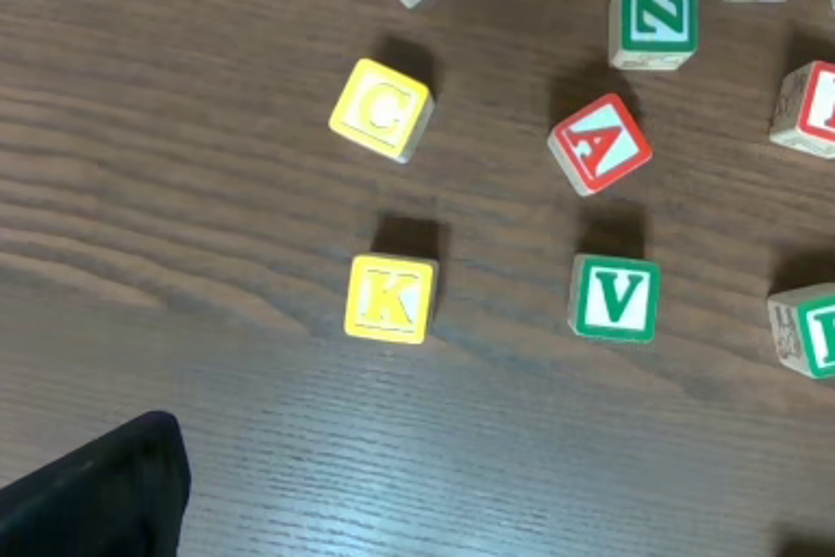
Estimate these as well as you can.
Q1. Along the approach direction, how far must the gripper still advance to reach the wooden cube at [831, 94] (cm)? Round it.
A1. The forward offset of the wooden cube at [831, 94] from the gripper's fingertips along the tool axis is 19 cm.

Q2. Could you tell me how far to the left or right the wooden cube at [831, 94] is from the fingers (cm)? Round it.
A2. Seen from the wrist camera, the wooden cube at [831, 94] is offset from the fingertips by 12 cm right.

